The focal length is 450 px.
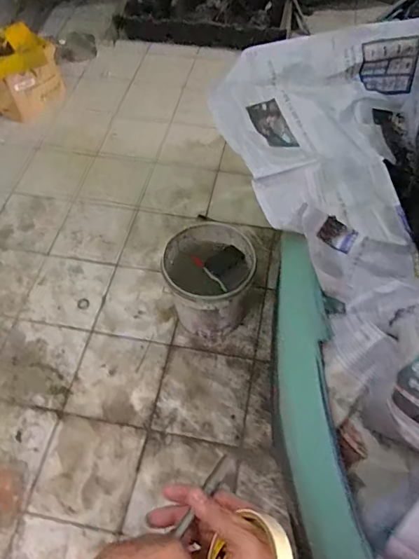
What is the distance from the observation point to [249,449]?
1.434m

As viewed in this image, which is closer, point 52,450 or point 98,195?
point 52,450

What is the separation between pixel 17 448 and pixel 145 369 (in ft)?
1.595

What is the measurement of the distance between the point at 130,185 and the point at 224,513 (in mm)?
1975

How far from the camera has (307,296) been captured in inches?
29.22

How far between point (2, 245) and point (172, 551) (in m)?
1.857

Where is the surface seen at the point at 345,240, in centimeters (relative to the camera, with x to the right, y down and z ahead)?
(23.7, -6.8, 78.3)

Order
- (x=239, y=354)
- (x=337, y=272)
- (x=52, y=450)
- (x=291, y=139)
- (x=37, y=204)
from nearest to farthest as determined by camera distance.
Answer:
(x=337, y=272), (x=291, y=139), (x=52, y=450), (x=239, y=354), (x=37, y=204)

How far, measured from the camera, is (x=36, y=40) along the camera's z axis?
2.477 meters

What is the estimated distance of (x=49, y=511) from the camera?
1363 millimetres

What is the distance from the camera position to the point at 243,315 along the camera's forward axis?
5.772 feet

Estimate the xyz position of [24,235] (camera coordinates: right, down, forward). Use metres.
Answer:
(-0.830, -0.199, 2.004)

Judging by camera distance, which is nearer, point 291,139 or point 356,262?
point 356,262

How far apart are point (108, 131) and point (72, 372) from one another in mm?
1375

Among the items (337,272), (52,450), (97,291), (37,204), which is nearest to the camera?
(337,272)

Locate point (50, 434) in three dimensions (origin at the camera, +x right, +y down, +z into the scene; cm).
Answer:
(-52.5, 51.3, 148.0)

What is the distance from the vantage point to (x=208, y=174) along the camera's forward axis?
2.255 metres

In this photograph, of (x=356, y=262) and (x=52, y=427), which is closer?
(x=356, y=262)

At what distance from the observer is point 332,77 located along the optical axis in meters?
1.057

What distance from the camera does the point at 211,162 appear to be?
2.317 meters

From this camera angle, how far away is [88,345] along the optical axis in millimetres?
1674

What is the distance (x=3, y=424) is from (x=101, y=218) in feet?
3.147

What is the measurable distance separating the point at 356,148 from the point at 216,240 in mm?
735
